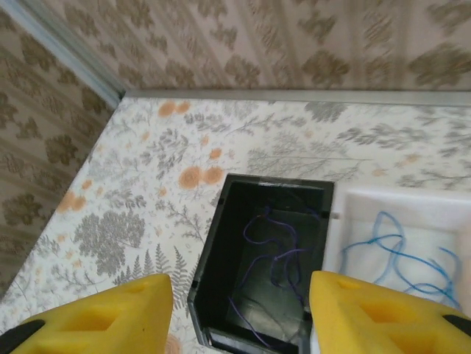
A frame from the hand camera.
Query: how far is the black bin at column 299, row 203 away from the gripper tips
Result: approx 24.1 cm
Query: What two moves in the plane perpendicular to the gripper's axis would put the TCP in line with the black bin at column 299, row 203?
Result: right 7.0 cm; down 9.2 cm
